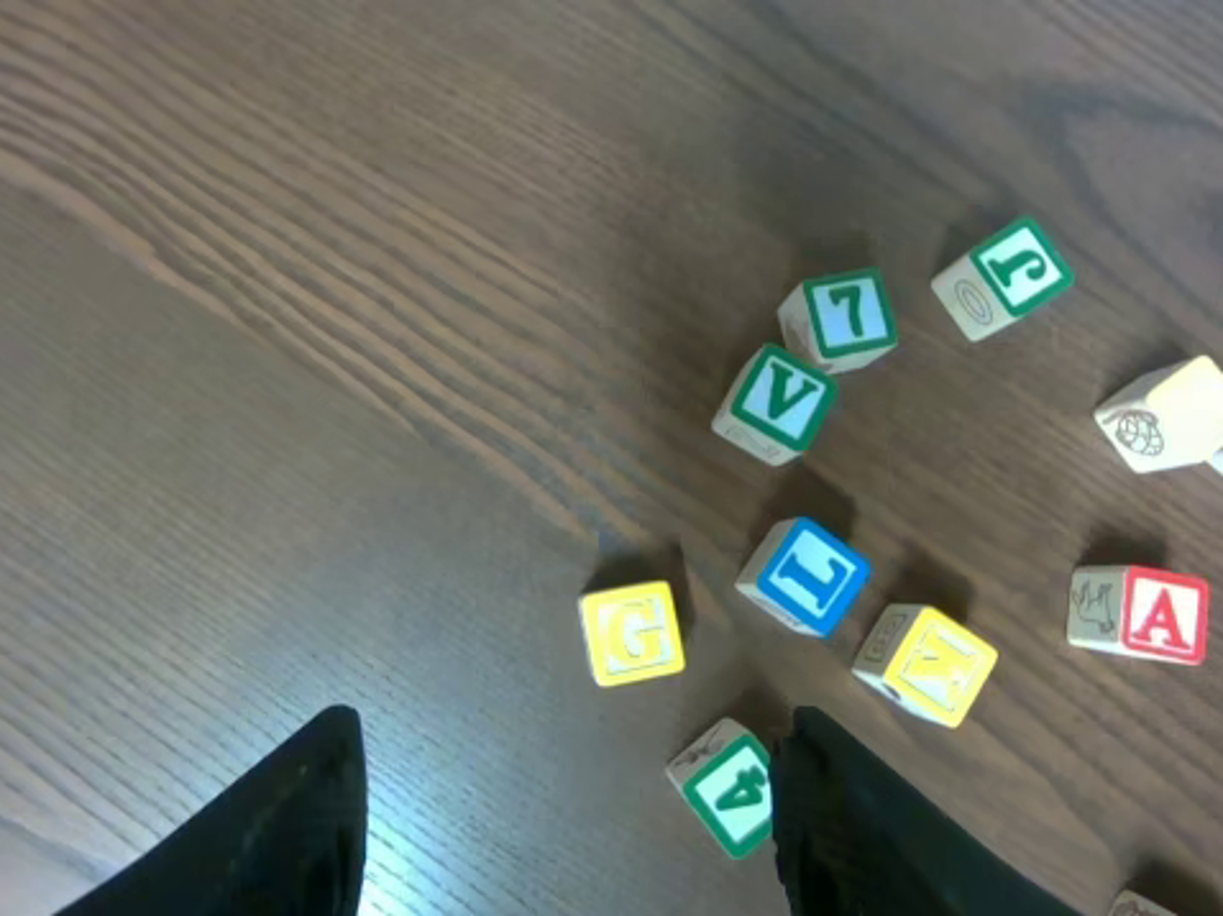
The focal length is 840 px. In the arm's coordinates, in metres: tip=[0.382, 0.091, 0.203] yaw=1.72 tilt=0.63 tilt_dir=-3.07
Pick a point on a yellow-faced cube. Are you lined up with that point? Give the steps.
Yellow-faced cube: pixel (628, 615)
Spot straight below the gripper: (526, 654)
Offset right in the image ≈ 0.033 m
Offset up in the image ≈ 0.014 m
Image right, in the arm's axes = (cos(yaw), sin(yaw)) = (cos(1.72), sin(1.72)) = (-0.149, 0.989)
Image up, in the arm's axes = (-sin(yaw), cos(yaw)) = (-0.989, -0.149)
Move = offset right × image right + offset up × image up = 0.033 × (-0.149, 0.989) + 0.014 × (-0.989, -0.149) = (-0.019, 0.031) m
New position = tip + move = (0.382, 0.091) + (-0.019, 0.031) = (0.363, 0.122) m
Length of the move = √((-0.019)² + 0.031²) = 0.036 m
Lined up (within 0.02 m)? 0.036 ≥ 0.02, so no
